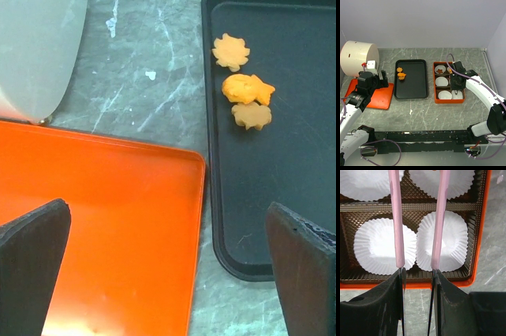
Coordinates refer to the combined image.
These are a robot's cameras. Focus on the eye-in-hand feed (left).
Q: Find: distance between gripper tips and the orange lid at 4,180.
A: Roughly 25.8 cm.
